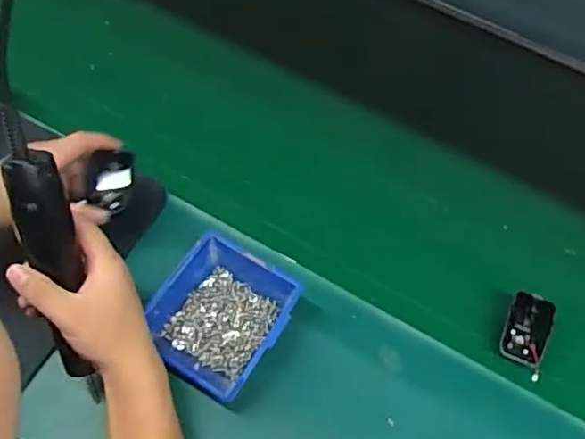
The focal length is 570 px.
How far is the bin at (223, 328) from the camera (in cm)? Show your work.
Opposite edges: (259, 259), (176, 373)
Actual span: about 13.6 cm
Span in pixels = sqrt((259 - 176)^2 + (373 - 259)^2) = 141 px
Distance from the camera = focal length * actual span / span in pixels = 570 * 13.6 / 141 = 55.0 cm
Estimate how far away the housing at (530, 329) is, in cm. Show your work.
Opposite edges: (538, 296), (517, 362)
Actual span: about 7.1 cm
Span in pixels = sqrt((538 - 517)^2 + (362 - 296)^2) = 69 px
Distance from the camera = focal length * actual span / span in pixels = 570 * 7.1 / 69 = 58.7 cm
